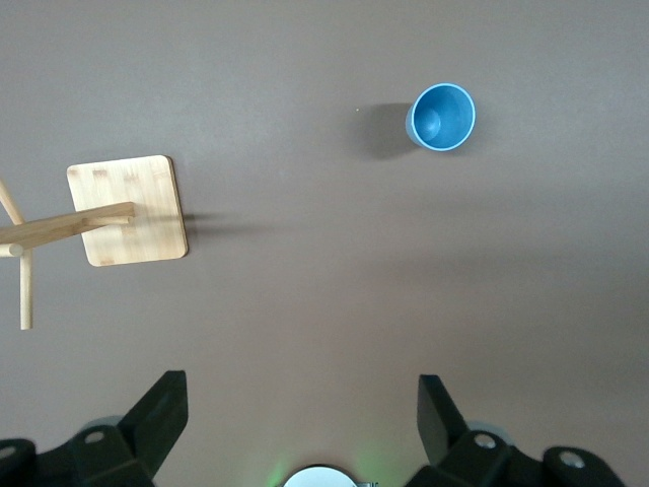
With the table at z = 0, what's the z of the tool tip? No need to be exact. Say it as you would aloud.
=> forty-six centimetres
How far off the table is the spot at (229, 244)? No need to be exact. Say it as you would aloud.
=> zero centimetres
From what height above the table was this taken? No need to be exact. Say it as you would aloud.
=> sixty-one centimetres
